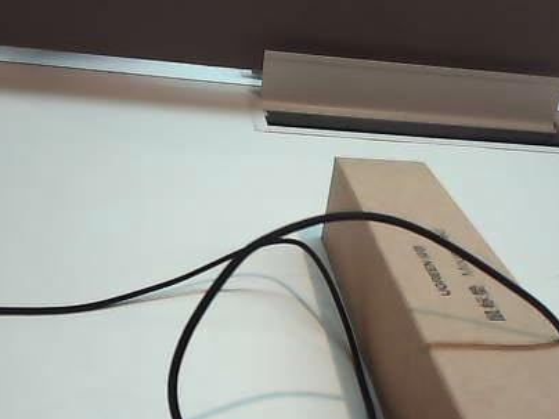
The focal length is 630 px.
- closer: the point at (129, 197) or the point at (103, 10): the point at (129, 197)
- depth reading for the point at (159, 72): 0.783 metres
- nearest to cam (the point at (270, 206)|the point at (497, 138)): the point at (270, 206)
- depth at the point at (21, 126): 0.586 metres
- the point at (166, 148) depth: 0.585 metres
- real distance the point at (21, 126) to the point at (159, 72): 0.235 metres
